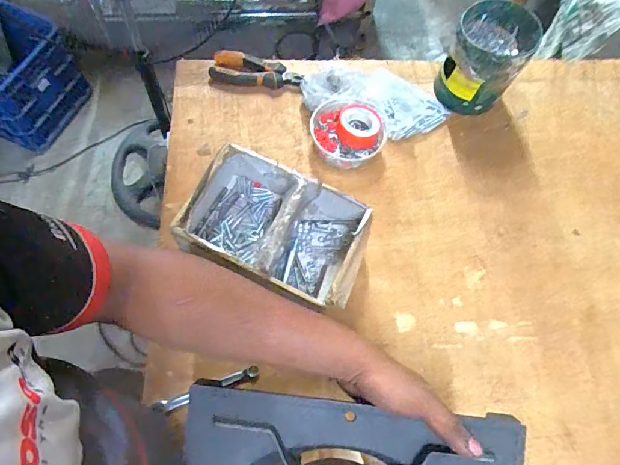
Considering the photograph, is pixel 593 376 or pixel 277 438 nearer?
pixel 277 438

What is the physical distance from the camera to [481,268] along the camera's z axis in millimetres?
613

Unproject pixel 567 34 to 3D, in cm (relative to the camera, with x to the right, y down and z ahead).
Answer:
(60.2, -46.7, 106.1)

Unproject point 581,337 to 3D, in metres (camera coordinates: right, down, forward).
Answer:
(0.347, 0.135, 0.585)

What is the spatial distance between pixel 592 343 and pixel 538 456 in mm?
163

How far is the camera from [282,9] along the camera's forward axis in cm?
163.1

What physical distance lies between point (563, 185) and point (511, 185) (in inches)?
3.17

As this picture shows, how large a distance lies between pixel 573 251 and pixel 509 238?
87 mm

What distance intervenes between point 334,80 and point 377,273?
31.4 cm

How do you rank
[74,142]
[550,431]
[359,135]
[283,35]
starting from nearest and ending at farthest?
[550,431] < [359,135] < [74,142] < [283,35]

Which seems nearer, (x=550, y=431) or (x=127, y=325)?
(x=127, y=325)

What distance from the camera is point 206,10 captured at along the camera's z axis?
1.552 metres

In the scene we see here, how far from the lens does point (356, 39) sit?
6.049 ft

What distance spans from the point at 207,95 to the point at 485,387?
1.895ft

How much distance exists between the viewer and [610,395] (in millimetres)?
559

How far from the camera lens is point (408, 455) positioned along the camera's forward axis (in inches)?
15.28

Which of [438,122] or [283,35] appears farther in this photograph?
[283,35]

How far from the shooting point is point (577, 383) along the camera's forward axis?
56.2cm

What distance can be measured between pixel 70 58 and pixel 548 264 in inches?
61.70

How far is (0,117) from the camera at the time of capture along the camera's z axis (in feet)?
4.409

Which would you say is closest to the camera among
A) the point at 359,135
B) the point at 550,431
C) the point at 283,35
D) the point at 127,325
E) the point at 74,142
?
the point at 127,325

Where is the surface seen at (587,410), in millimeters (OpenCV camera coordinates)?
(332, 215, 550)

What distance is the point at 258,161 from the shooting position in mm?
573
